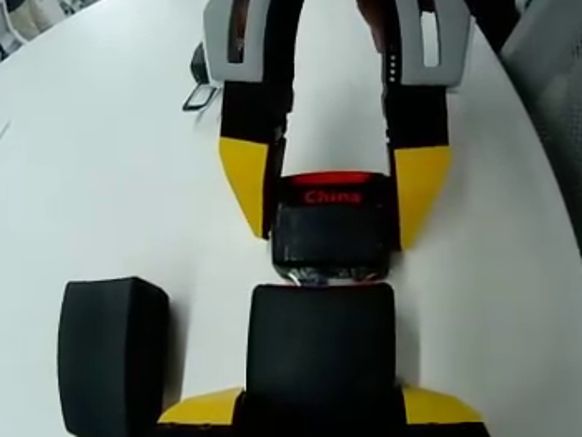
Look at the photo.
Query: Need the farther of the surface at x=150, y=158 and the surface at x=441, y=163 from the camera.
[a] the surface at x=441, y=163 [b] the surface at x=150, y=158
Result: [b] the surface at x=150, y=158
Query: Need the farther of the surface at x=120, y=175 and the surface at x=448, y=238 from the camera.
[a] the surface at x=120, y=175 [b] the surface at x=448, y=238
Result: [a] the surface at x=120, y=175
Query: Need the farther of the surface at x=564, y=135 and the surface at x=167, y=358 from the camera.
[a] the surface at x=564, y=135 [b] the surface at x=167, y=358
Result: [a] the surface at x=564, y=135
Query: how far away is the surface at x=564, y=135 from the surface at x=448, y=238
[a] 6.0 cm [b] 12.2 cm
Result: [b] 12.2 cm
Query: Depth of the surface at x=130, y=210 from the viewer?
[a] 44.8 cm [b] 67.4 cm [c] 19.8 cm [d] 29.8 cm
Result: [c] 19.8 cm
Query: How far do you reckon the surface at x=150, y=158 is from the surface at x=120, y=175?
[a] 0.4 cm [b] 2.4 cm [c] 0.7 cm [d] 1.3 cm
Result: [b] 2.4 cm
